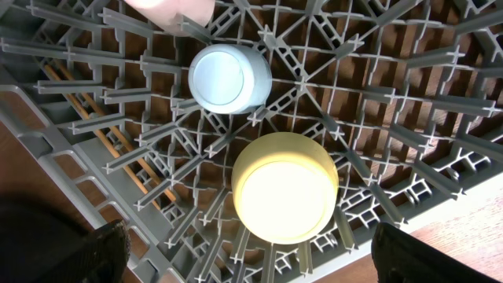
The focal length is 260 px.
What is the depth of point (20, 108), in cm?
30.4
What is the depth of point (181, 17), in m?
0.239
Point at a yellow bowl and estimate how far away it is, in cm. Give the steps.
Position in the image: (285, 179)
Opposite edges: (284, 132), (284, 244)
Size in pixels = 244 - 132 = 112 px
Actual size: about 11.3 cm
Distance = focal length * actual size / size in pixels = 260 * 11.3 / 112 = 26.2 cm
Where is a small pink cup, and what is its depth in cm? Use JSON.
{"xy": [163, 11], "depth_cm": 22.3}
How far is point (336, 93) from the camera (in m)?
0.300
